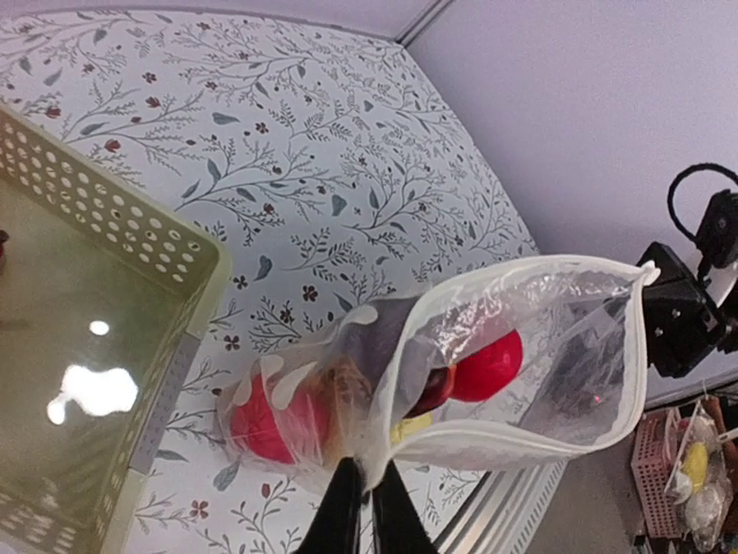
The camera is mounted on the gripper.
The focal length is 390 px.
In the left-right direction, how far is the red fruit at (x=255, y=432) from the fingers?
7.0 cm to the left
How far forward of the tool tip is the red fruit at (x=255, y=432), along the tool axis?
roughly 9.9 cm
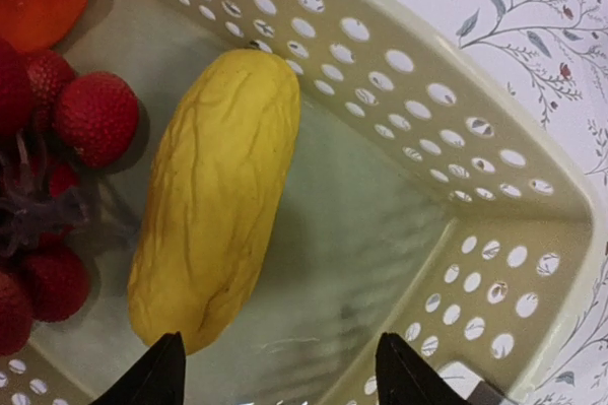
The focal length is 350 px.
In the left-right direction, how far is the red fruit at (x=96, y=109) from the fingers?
7.0 cm to the left
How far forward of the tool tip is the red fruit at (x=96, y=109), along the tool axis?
roughly 5.5 cm
